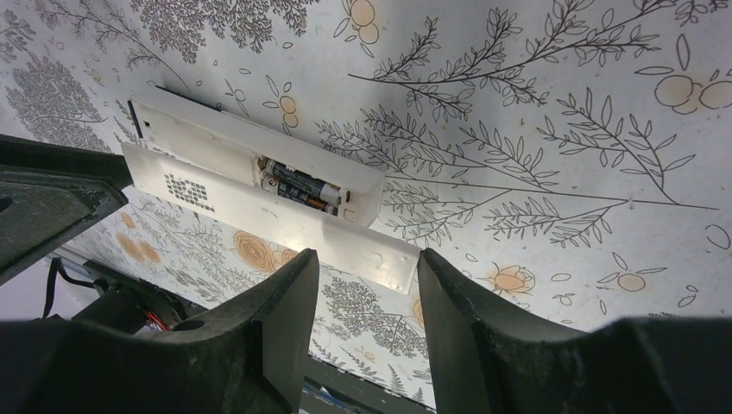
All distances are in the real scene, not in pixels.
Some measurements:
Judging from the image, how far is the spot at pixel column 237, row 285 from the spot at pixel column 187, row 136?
Around 167 millimetres, point to point.

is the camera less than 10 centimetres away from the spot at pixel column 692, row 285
nope

